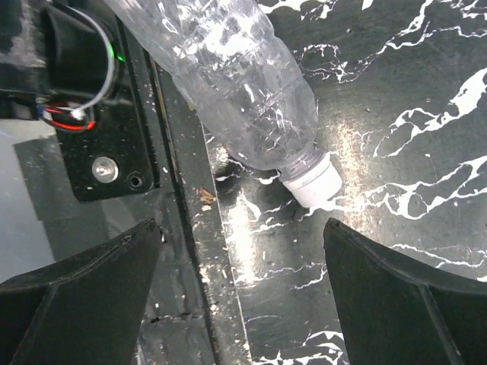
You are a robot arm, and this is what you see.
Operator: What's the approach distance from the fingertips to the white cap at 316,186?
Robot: About 0.03m along the axis.
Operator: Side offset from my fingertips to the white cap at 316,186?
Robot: Roughly 0.04m right.
